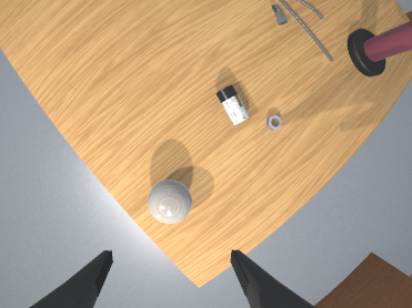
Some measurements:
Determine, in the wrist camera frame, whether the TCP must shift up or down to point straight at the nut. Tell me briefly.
The answer is up.
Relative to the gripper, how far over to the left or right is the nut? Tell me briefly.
From here, 15.0 cm right.
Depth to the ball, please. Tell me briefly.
Roughly 27.7 cm.
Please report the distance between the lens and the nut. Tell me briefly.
Approximately 31.0 cm.
